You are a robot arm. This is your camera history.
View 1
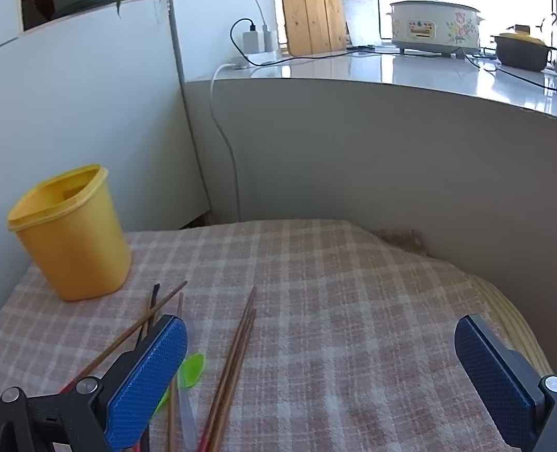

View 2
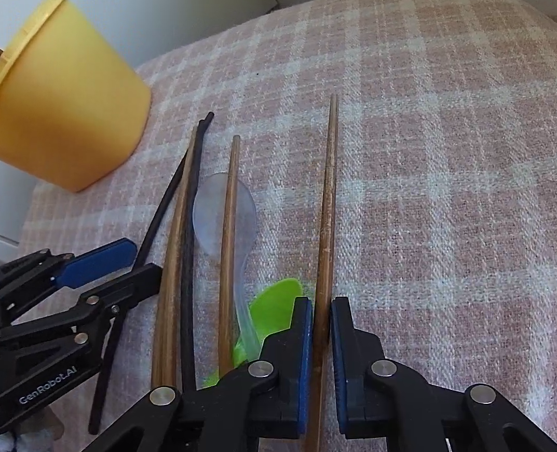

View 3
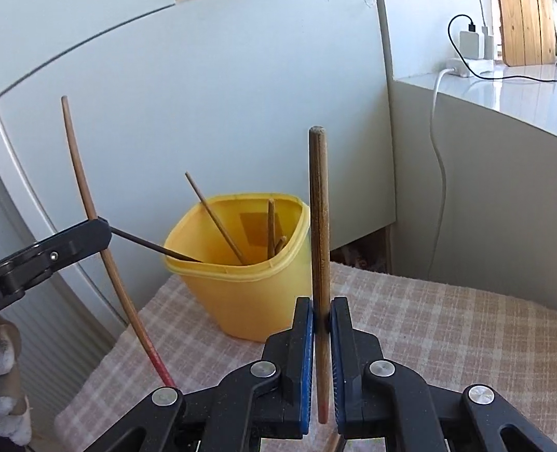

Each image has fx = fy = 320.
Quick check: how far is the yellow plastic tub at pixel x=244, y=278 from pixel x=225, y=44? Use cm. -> About 33.1 cm.
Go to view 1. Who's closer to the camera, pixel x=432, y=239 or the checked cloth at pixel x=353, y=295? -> The checked cloth at pixel x=353, y=295, it seems.
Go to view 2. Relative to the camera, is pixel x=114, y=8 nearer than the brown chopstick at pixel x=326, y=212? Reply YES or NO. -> NO
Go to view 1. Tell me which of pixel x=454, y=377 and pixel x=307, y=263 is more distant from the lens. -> pixel x=307, y=263
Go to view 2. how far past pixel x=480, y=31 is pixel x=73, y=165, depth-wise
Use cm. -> 8.7 cm, approximately.
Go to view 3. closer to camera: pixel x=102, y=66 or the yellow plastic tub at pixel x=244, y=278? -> It looks like the yellow plastic tub at pixel x=244, y=278 is nearer.
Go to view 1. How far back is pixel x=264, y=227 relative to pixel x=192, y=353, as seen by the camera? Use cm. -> 15.8 cm, approximately.
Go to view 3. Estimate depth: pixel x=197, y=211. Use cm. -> Around 36.5 cm.
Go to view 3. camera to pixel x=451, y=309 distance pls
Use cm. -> I'd estimate 32.6 cm.
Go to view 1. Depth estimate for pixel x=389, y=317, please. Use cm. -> It's 28.4 cm away.
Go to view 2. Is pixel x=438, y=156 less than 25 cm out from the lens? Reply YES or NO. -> YES
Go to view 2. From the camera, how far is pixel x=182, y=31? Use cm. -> That's 42.7 cm.
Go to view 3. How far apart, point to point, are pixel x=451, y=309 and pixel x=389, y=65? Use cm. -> 40.9 cm or so.
